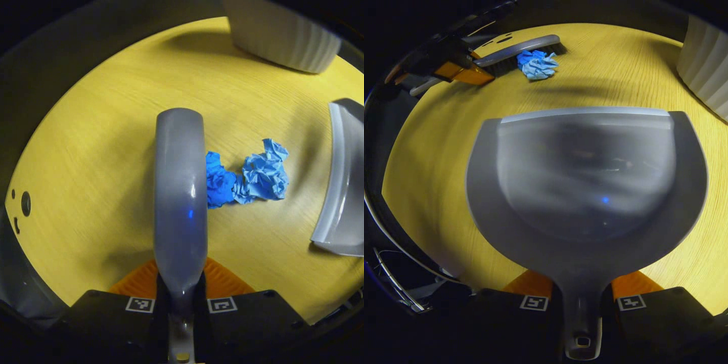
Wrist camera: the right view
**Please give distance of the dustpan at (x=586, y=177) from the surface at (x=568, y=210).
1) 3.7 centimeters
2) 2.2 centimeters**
1

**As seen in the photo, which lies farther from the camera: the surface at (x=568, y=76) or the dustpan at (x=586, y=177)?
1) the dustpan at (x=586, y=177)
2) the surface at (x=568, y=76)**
2

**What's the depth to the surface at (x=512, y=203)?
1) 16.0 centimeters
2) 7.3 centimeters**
1

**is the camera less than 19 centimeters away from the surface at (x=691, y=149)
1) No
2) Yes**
2

